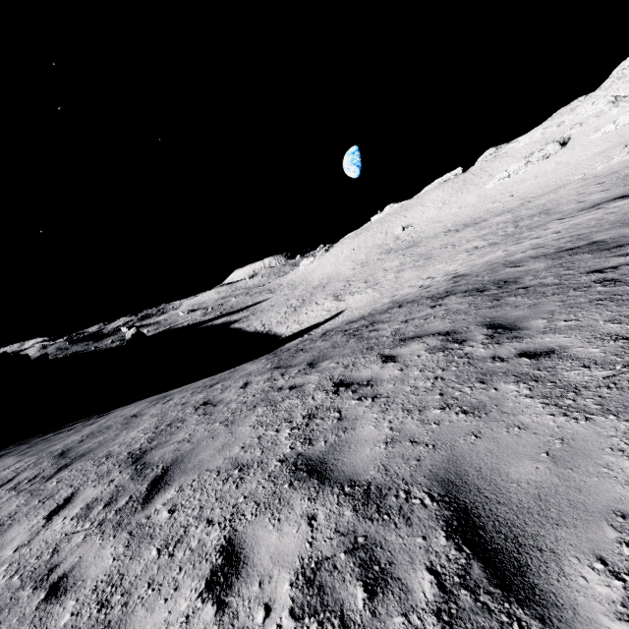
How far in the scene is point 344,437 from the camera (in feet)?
12.2

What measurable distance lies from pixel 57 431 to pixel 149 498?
1554 cm

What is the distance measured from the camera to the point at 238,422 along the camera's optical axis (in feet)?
18.6

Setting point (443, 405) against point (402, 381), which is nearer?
point (443, 405)

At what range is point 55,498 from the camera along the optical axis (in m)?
5.28

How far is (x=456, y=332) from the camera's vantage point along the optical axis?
585 cm

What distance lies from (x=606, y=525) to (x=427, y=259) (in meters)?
39.9

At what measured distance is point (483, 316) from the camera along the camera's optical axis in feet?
20.5

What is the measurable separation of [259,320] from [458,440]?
54560mm

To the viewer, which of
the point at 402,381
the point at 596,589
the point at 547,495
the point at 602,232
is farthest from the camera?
the point at 602,232

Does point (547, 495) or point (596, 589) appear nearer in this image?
point (596, 589)

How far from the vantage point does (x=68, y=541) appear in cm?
366

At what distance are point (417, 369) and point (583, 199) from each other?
34691mm

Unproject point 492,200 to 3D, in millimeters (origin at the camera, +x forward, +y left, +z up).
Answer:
(55531, -31497, 20217)

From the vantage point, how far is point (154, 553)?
3018 mm

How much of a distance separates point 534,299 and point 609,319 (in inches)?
83.8

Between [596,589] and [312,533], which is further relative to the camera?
[312,533]

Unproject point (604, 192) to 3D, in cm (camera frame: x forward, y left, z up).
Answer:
(2691, -2485, 1047)

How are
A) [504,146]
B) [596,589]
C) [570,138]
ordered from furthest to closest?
[504,146]
[570,138]
[596,589]

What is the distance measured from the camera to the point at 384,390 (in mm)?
4566

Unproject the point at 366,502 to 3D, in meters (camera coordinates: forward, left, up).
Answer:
(2.62, -0.43, -1.57)

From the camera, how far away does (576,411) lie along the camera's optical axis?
2793 millimetres

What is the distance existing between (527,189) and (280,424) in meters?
60.9
